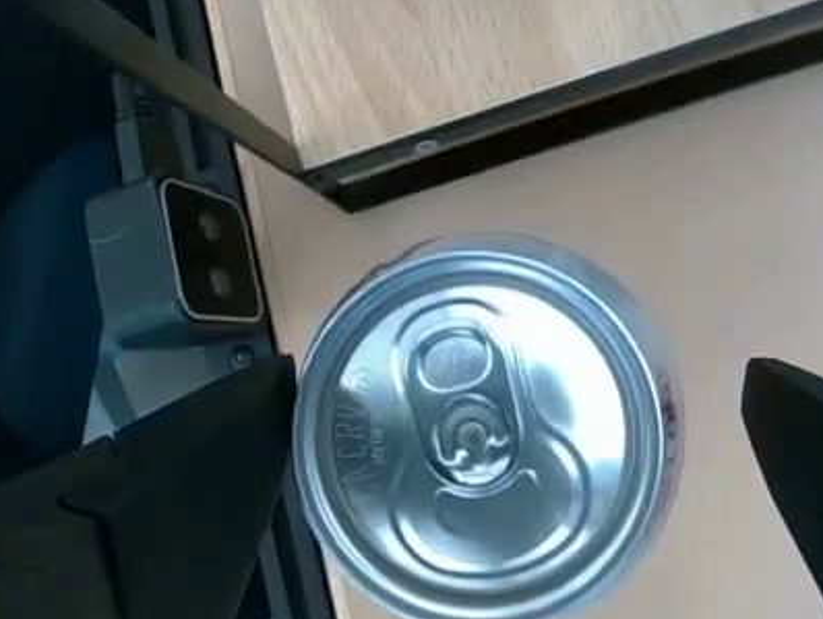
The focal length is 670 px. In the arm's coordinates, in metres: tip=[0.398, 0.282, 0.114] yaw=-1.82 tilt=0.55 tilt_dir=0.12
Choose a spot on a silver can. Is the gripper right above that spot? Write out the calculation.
Silver can: pixel (484, 437)
Spot straight below the gripper: (523, 388)
Error right in the picture ≈ -0.005 m
Error up in the picture ≈ -0.006 m
Picture right, in the arm's axes = (cos(yaw), sin(yaw)) = (cos(-1.82), sin(-1.82)) = (-0.247, -0.969)
Picture up, in the arm's axes = (-sin(yaw), cos(yaw)) = (0.969, -0.247)
Move = error right × picture right + error up × picture up = -0.005 × (-0.247, -0.969) + (-0.006) × (0.969, -0.247) = (-0.005, 0.006) m
Target = tip + move = (0.398, 0.282) + (-0.005, 0.006) = (0.393, 0.288) m
Length of the move = √((-0.005)² + 0.006²) = 0.008 m
Lined up (within 0.02 m)? 0.008 < 0.02, so yes
